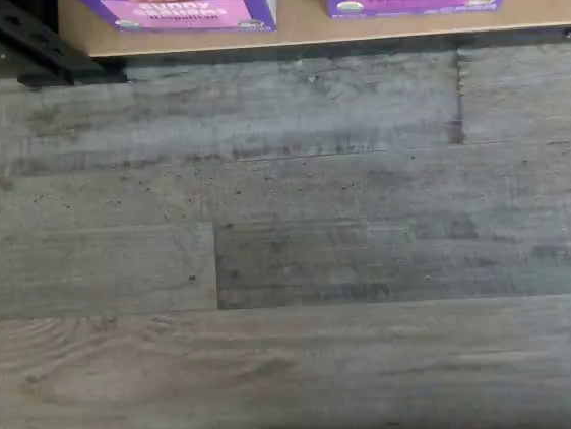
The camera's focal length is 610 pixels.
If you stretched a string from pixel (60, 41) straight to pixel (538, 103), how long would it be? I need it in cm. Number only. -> 41.9
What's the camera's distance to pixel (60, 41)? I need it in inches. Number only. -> 19.8
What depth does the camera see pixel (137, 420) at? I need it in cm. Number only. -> 59.0
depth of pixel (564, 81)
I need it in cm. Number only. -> 56.3
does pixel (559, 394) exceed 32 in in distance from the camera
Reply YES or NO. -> NO
